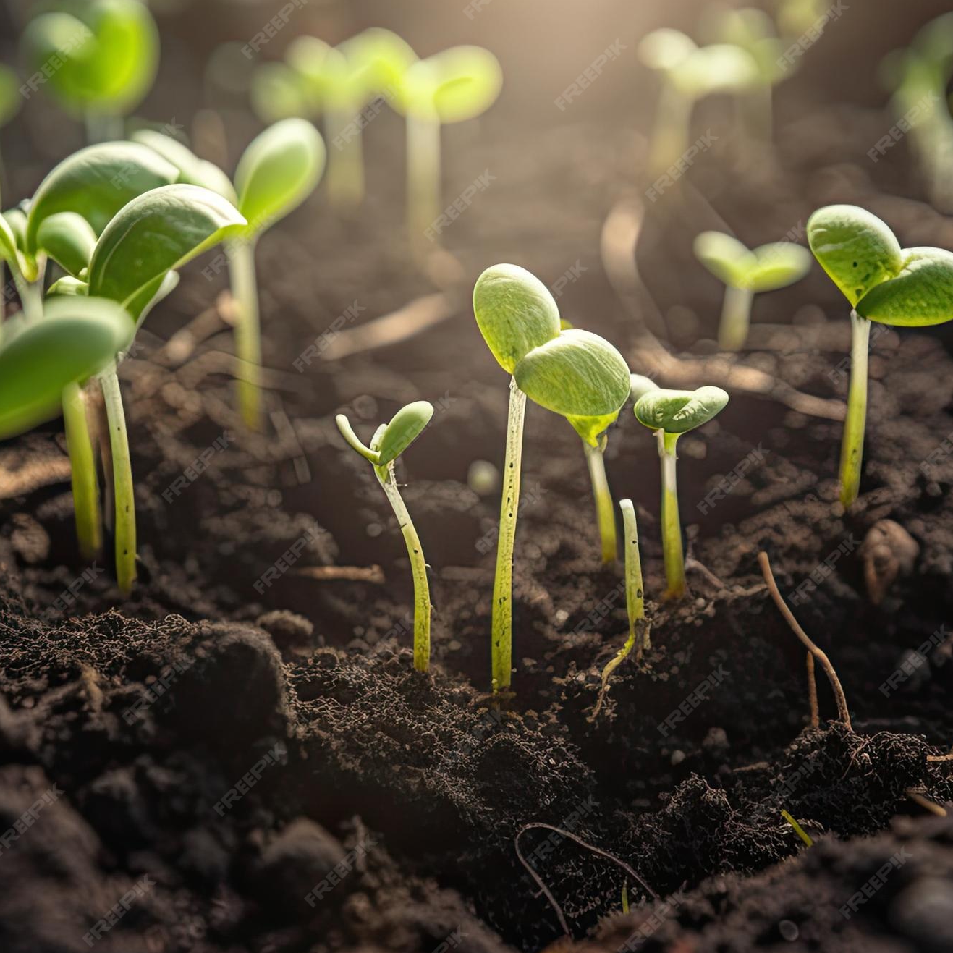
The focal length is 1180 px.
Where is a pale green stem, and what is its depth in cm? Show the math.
Position in the image: (505, 544)
Edges: (496, 692), (514, 379)
Size in pixels = sqrt((514 - 496)**2 + (692 - 379)**2) = 314 px
True size ~ 4.4 cm
Distance from the camera = focal length * true size / size in pixels = 1180 * 4.4 / 314 = 16.5 cm
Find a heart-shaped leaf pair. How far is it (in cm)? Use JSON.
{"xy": [888, 269], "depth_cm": 16.9}
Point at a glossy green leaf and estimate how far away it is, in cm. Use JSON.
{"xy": [39, 369], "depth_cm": 11.4}
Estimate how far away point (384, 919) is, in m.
0.134
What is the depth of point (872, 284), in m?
0.171
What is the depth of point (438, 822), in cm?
14.7
